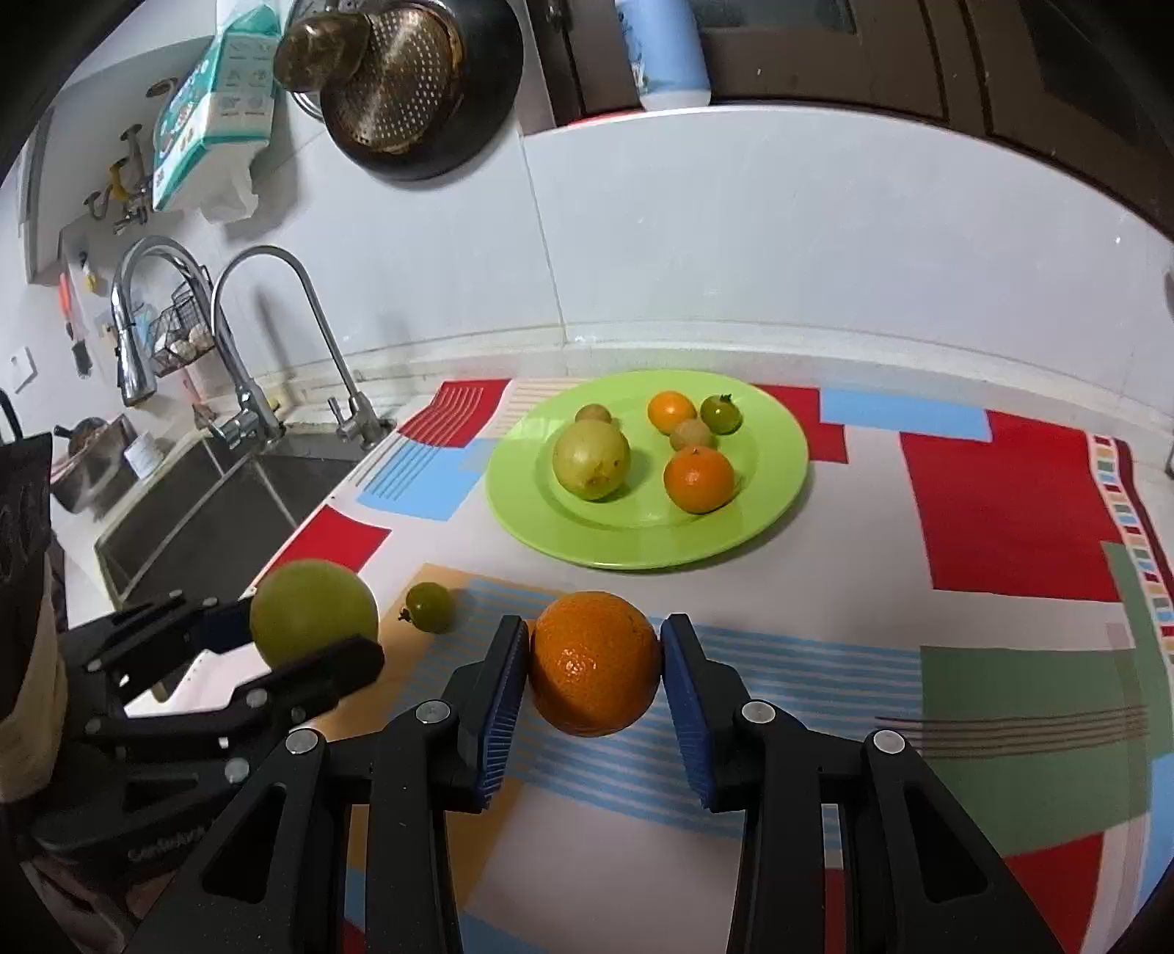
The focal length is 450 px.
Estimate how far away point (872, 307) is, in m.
0.29
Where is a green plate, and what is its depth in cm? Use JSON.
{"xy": [633, 528], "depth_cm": 26.7}
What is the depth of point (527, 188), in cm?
31.9
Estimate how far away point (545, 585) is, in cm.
25.3
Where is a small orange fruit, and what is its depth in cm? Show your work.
Pixel: (670, 409)
Endpoints: (651, 422), (687, 398)
Span in the image = √((687 - 651)² + (422 - 398)²) = 43 px
Physical span ≈ 3.2 cm
Distance = focal length × physical span / span in the image = 450 × 3.2 / 43 = 33.5 cm
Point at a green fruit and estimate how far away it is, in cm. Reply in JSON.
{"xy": [307, 604], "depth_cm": 12.2}
